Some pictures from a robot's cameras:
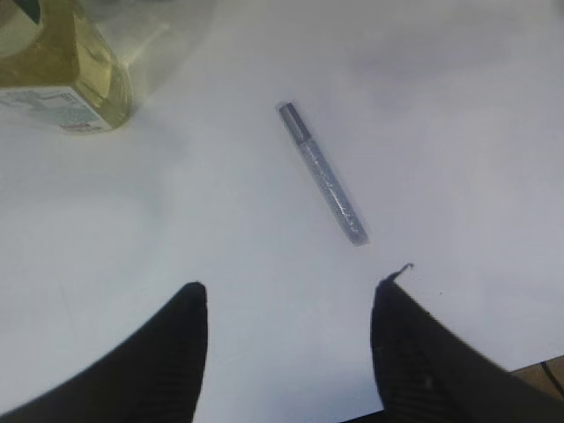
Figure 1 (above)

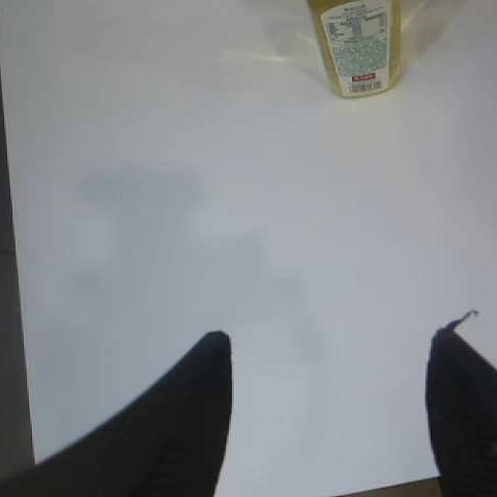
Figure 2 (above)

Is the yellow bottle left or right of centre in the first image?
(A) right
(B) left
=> B
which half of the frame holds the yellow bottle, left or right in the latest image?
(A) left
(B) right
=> B
